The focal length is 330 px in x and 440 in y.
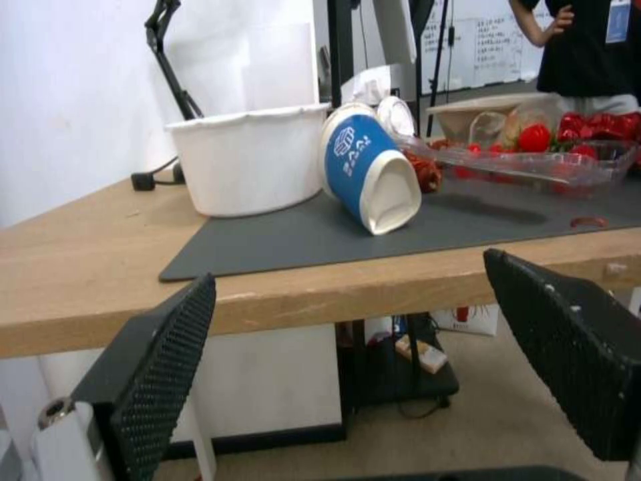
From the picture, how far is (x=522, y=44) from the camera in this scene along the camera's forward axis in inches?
93.57

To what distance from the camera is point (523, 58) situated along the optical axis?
7.877ft

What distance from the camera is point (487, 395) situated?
115.4 cm

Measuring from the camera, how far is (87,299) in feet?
0.82

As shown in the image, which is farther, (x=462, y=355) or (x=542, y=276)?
(x=462, y=355)

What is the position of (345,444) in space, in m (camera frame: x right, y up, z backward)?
(0.081, -0.477, -1.045)

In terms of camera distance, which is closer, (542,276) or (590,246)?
(542,276)

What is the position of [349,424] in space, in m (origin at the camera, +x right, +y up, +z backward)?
(0.099, -0.454, -1.105)

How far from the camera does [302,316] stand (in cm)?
22.9

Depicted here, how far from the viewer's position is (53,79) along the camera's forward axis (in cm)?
77.3

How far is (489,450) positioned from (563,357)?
1.10 meters

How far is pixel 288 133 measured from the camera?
0.36 m

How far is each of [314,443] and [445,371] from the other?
1.618 ft

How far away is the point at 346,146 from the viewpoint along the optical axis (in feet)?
1.04

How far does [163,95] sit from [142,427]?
0.85 m

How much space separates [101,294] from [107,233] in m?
0.18

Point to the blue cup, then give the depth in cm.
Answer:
(367, 174), 28.3 cm

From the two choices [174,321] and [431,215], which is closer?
[174,321]
